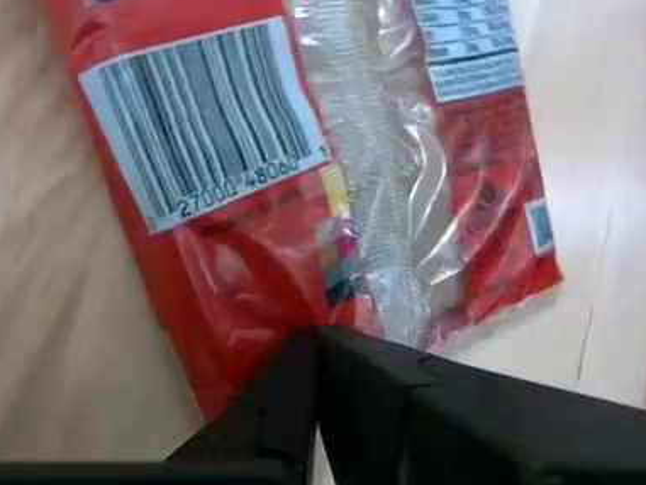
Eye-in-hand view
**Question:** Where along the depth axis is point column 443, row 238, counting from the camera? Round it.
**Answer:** About 0.12m

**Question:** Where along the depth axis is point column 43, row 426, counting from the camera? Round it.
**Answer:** About 0.09m

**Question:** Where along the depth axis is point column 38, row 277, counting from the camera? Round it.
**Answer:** About 0.09m

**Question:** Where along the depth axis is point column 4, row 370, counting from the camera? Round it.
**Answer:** About 0.09m

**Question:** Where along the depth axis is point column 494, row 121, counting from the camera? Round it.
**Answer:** About 0.13m

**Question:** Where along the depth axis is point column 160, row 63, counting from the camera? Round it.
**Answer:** About 0.09m

